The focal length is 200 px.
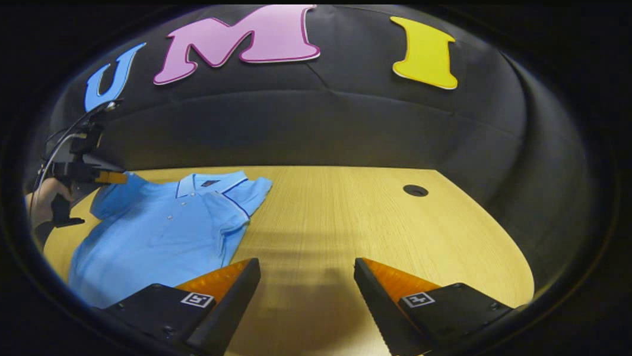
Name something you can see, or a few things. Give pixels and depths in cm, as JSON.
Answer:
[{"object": "table", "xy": [341, 224], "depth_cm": 29.6}, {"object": "shirt", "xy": [163, 237], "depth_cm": 21.3}]

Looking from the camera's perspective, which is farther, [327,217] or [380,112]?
[380,112]

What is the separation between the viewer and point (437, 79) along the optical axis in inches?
13.43

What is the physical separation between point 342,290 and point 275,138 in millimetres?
405

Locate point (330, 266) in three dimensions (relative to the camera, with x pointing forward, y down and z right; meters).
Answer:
(0.208, 0.122, 0.019)

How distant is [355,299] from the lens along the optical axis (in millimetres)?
160

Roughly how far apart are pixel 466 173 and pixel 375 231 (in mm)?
498

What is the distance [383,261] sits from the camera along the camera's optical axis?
0.702 ft

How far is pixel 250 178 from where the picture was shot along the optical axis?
1.515 ft

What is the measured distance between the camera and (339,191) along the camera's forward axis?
0.417 m

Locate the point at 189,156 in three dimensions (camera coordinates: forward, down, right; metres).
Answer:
(0.478, -0.079, -0.382)

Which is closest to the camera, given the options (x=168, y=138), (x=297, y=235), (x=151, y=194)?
(x=297, y=235)

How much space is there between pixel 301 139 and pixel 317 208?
21.7cm

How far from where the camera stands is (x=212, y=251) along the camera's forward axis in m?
0.207

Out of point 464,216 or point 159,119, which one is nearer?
point 464,216

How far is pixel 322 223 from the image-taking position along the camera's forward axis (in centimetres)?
29.8

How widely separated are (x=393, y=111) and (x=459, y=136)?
25.2 cm

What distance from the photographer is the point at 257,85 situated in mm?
358
